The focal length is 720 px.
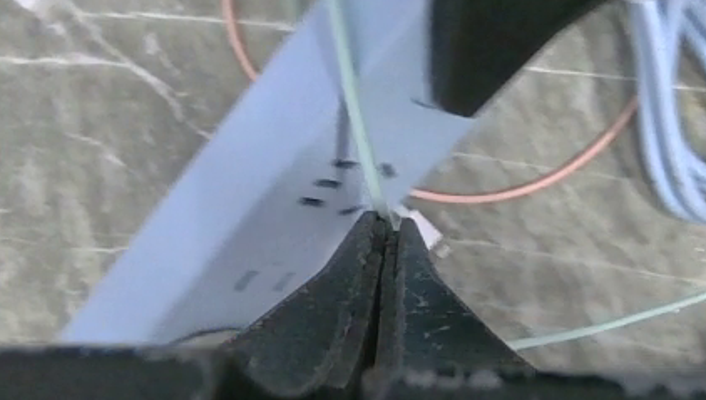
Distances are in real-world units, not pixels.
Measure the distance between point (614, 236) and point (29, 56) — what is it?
0.832 feet

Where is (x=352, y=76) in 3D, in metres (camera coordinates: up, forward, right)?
(0.025, 0.143, 0.000)

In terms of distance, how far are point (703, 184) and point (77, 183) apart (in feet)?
0.821

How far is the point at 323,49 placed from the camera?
15.0 centimetres

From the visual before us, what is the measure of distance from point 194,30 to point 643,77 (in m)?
0.181

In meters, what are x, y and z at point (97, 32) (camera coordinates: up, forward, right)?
(0.070, 0.307, -0.106)

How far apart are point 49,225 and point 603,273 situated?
228 mm

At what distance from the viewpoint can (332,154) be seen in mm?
157

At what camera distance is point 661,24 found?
0.252 meters

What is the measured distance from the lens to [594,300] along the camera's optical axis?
0.286m

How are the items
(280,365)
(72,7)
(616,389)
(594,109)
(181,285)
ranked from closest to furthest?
(616,389)
(280,365)
(181,285)
(594,109)
(72,7)

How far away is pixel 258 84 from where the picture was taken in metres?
0.162

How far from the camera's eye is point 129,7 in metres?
0.305

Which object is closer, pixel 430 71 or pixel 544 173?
pixel 430 71

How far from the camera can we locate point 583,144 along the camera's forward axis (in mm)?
284

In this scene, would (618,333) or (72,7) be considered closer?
(618,333)

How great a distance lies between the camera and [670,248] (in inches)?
11.07

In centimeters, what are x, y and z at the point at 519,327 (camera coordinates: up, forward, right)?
(-5.1, 29.0, 6.8)

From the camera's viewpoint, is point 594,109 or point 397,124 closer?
point 397,124

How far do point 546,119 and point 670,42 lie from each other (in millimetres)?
57

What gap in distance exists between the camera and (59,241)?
313mm

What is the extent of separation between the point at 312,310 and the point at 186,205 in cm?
8.5

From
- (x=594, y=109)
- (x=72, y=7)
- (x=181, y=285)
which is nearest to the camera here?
(x=181, y=285)
